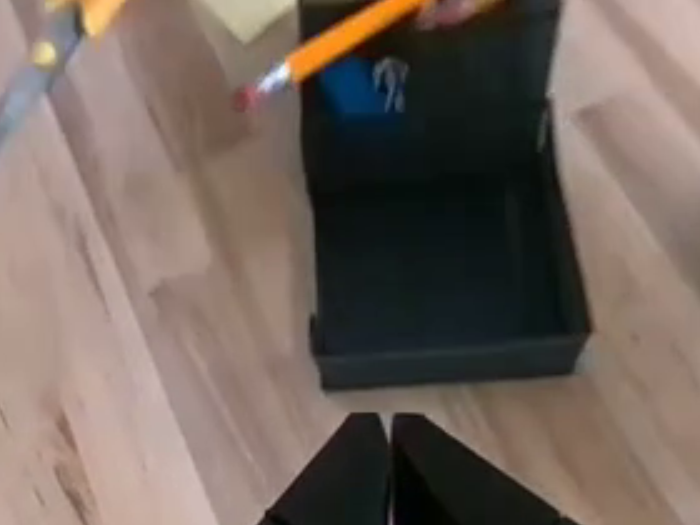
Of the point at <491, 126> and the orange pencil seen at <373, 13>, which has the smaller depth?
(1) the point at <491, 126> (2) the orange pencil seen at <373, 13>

(2) the orange pencil seen at <373, 13>

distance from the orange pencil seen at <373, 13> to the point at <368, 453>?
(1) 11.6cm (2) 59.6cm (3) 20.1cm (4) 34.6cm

(3) 20.1cm

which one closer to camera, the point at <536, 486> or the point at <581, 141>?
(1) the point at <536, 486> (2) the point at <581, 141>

(1) the point at <536, 486>

